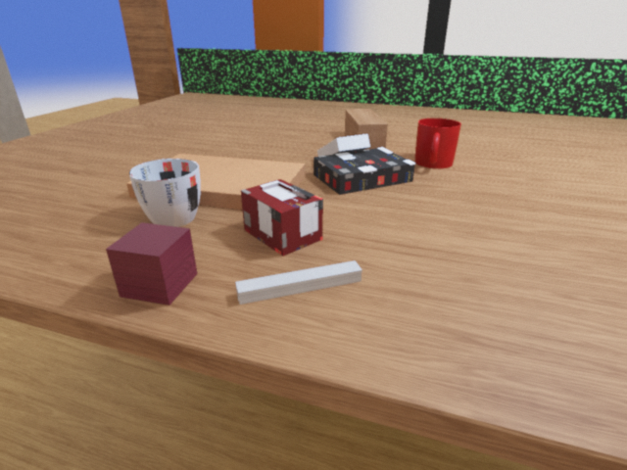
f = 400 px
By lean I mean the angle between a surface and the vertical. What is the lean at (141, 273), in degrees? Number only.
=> 0
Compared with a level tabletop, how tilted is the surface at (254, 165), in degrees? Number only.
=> 0
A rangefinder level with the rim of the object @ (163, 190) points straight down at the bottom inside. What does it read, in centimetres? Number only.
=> 6.3
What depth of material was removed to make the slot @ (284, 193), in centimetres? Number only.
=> 0.5
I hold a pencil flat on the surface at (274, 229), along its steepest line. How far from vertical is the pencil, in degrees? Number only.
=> 0
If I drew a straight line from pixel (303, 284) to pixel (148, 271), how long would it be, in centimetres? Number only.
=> 13.9
